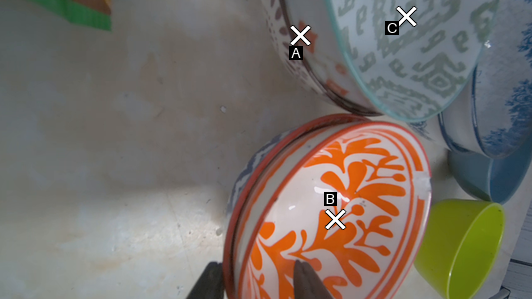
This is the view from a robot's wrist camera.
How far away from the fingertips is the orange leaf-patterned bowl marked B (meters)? Approximately 0.077 m.
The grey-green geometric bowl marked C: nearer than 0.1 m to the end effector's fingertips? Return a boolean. False
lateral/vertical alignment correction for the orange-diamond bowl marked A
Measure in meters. 0.017 m to the right and 0.088 m up.
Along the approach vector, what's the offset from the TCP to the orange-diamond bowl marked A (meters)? Approximately 0.022 m.
